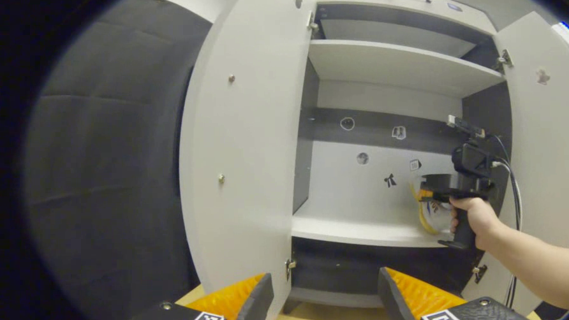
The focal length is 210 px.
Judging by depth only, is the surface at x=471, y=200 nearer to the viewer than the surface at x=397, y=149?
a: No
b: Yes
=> b
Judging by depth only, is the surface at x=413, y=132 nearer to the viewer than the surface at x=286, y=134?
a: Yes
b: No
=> b
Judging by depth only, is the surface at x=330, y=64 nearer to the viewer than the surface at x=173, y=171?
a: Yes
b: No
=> a
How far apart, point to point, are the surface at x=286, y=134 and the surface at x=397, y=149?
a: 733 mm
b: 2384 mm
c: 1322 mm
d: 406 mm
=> d
